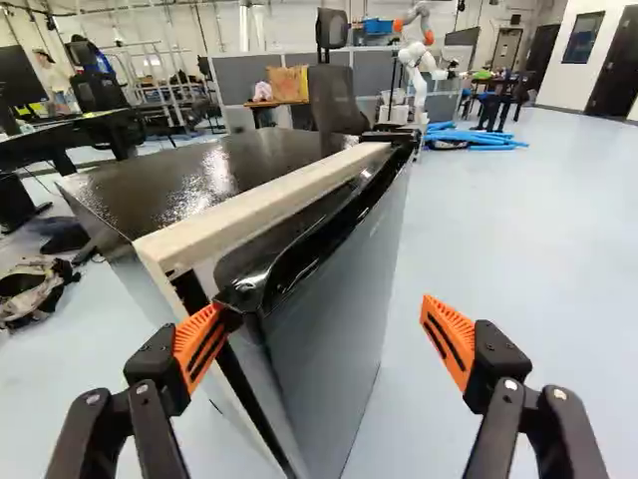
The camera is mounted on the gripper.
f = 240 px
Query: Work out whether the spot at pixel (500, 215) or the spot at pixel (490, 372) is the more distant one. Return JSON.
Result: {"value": "spot at pixel (500, 215)"}
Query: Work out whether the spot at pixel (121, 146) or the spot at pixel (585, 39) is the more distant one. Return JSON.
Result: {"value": "spot at pixel (585, 39)"}
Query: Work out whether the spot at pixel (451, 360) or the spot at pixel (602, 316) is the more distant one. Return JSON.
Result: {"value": "spot at pixel (602, 316)"}
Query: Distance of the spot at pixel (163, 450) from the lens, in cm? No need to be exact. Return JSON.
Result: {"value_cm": 8}
